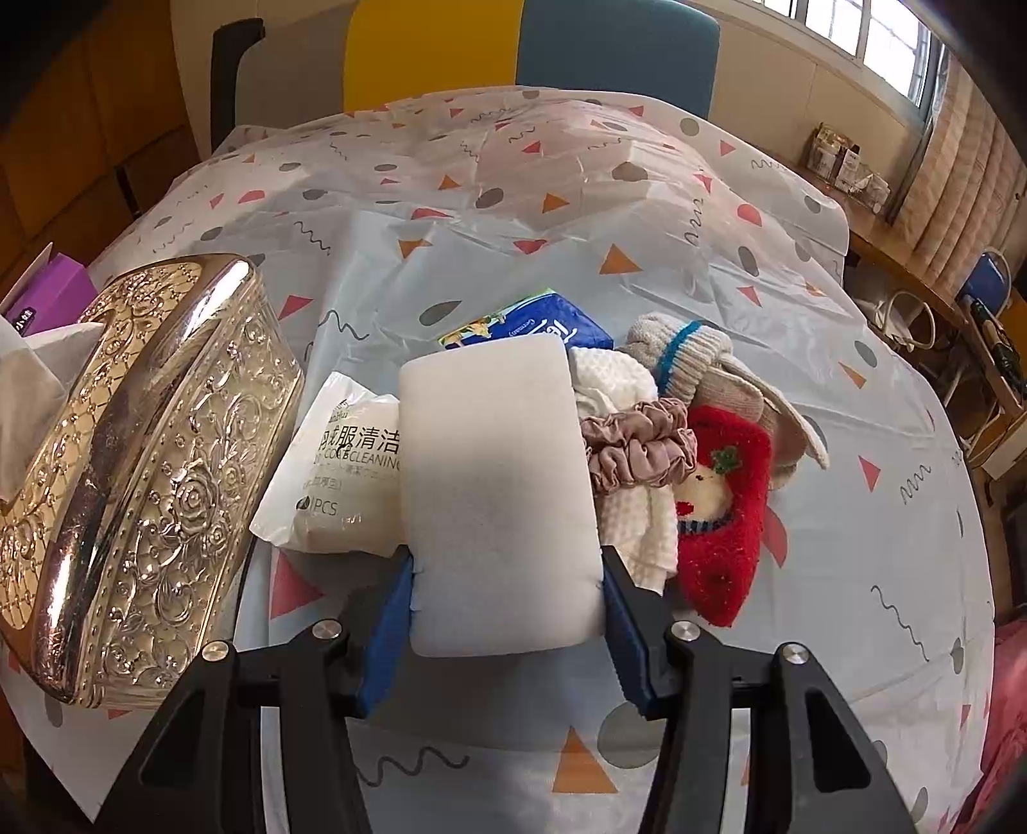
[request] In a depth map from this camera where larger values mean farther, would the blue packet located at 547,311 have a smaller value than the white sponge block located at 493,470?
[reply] No
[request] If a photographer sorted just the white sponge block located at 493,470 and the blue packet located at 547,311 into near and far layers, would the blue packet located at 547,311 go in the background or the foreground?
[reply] The background
